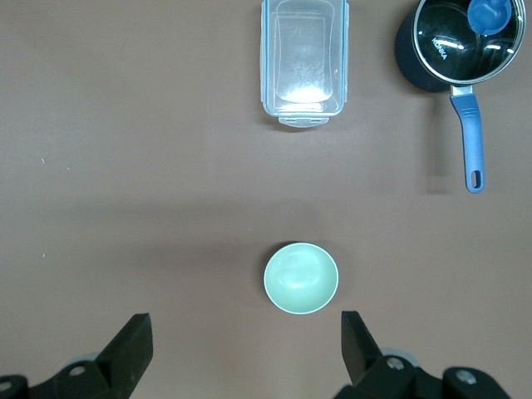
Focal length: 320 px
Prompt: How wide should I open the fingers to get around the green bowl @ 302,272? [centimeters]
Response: 13.5 centimeters

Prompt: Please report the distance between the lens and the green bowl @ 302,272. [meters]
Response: 0.618 meters

